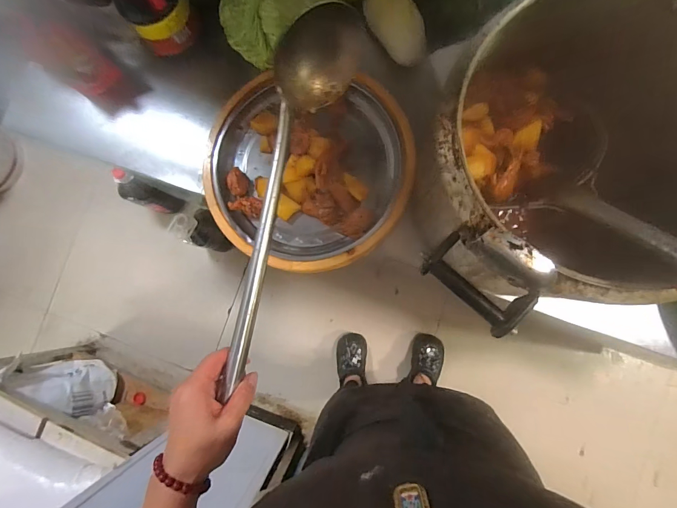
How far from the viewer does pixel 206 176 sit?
24.71 inches

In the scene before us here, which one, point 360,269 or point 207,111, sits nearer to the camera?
point 207,111

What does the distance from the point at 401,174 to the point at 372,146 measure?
0.070 m

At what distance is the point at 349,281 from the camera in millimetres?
1459

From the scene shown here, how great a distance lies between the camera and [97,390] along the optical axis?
53.51 inches

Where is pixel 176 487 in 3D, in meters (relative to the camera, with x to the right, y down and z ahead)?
(-0.146, 0.210, 0.313)

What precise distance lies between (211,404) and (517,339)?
4.793ft

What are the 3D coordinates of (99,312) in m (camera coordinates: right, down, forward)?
(-1.178, 0.287, 1.701)

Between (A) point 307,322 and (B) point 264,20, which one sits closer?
(B) point 264,20

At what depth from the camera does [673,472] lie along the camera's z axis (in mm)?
1353

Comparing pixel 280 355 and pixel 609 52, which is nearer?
pixel 609 52

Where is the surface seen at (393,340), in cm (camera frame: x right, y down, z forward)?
(22.5, 35.5, 146.1)

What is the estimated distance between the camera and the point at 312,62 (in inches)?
16.58

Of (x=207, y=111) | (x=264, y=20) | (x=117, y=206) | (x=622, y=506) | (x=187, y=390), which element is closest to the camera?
(x=187, y=390)

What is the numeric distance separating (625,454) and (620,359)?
35.2 centimetres

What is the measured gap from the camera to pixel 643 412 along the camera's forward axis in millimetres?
1382

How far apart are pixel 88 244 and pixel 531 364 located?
2.125 meters

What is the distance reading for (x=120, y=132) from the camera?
70.2 cm

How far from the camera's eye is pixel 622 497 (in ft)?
4.439

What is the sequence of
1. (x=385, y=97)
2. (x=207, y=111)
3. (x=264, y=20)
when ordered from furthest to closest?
(x=207, y=111) > (x=385, y=97) > (x=264, y=20)

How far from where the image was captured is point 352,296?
147.6cm

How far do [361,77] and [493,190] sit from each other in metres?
0.304

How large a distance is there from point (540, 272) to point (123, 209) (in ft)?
6.377
